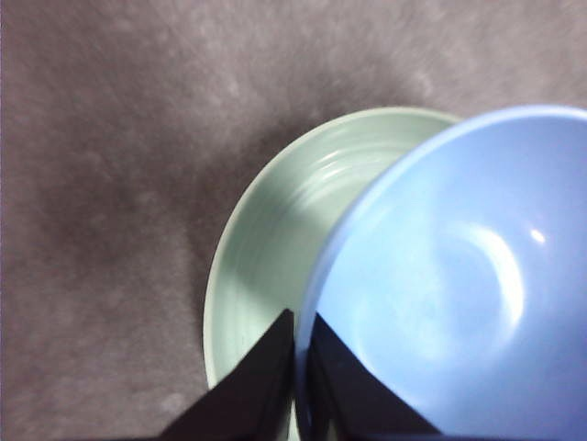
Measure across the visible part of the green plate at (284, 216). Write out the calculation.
Physical size ≈ 12.9 cm
Edges: (203, 331), (391, 107)
Size in pixels = √((391 - 203)² + (331 - 107)²) = 292 px
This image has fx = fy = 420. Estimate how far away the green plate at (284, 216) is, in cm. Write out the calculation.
Depth = focal length × physical size / size in pixels = 420 × 12.9 / 292 = 18.6 cm
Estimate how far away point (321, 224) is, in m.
0.20
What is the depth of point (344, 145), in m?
0.20
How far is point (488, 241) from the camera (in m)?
0.16
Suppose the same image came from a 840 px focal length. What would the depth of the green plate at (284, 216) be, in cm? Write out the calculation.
Depth = focal length × physical size / size in pixels = 840 × 12.9 / 292 = 37.1 cm
